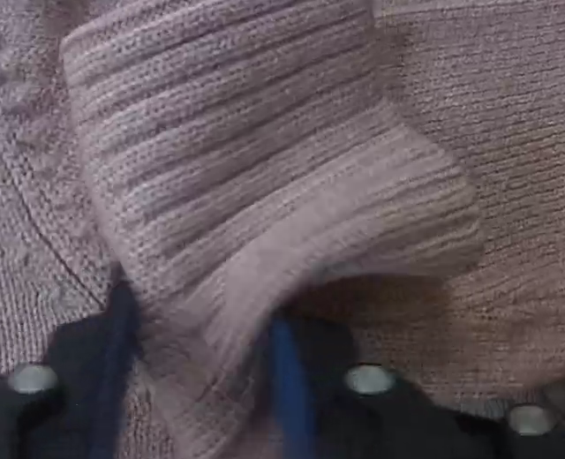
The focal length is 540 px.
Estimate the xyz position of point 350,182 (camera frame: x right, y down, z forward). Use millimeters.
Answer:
(15, -10, 118)

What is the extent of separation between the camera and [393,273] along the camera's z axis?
0.119 metres

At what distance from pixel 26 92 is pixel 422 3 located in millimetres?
120

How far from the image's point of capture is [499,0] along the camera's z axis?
0.159 m

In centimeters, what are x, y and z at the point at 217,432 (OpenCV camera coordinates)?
(-1.3, 4.6, 11.5)

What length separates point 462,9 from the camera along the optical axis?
15.8 centimetres

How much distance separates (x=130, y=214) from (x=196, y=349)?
1.26 inches

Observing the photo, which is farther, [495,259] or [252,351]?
[495,259]

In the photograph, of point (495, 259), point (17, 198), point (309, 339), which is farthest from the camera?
point (495, 259)

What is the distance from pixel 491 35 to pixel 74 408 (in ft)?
0.507

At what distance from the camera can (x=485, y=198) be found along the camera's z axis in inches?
5.76

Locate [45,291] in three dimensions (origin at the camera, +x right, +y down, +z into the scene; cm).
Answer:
(-5.5, 1.6, 11.9)

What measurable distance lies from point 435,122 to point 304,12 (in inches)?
2.13

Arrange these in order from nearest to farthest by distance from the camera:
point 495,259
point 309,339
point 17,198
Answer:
point 309,339, point 17,198, point 495,259

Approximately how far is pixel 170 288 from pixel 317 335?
3.3 cm

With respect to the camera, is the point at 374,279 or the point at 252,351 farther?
the point at 374,279

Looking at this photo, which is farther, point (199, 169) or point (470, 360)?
point (470, 360)

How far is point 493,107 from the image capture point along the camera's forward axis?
0.498ft

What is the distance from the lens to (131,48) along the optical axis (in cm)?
10.8

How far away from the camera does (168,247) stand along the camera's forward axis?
110 mm

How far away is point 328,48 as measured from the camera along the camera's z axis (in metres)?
0.119

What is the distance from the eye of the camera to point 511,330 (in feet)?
0.459
